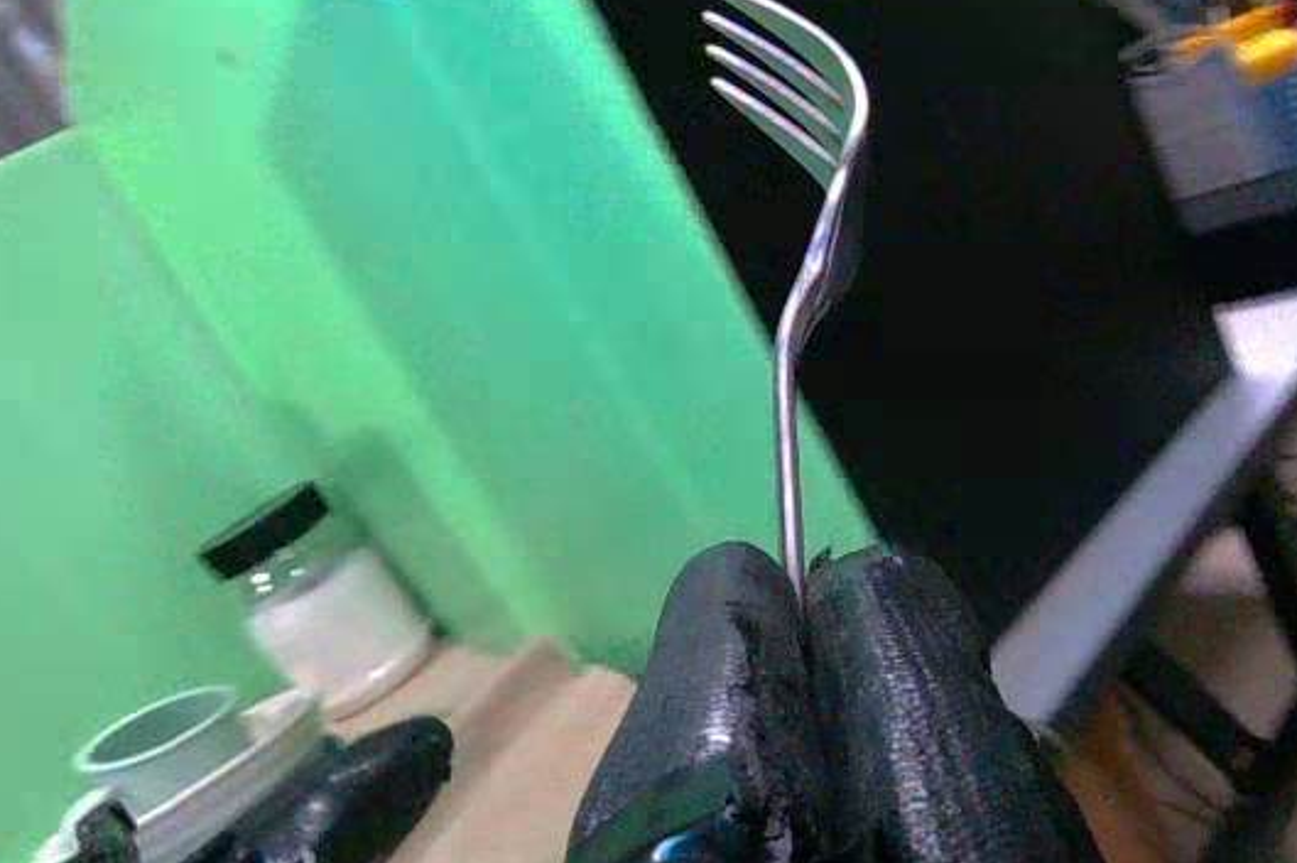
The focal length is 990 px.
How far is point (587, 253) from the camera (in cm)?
33.9
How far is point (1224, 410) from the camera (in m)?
0.501
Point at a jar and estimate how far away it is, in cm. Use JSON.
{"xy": [329, 616], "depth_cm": 66.6}
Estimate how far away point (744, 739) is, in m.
0.063
